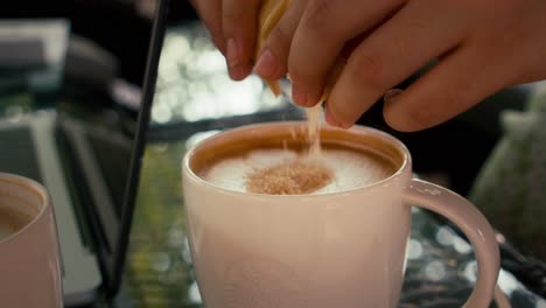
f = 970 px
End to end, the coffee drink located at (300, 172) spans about 7.4 centimeters.
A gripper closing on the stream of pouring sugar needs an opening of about 0.5 centimeters.
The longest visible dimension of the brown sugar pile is 3.2 centimeters.
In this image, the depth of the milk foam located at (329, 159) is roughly 38.8 centimeters.
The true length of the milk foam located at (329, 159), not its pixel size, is 7.3 centimeters.
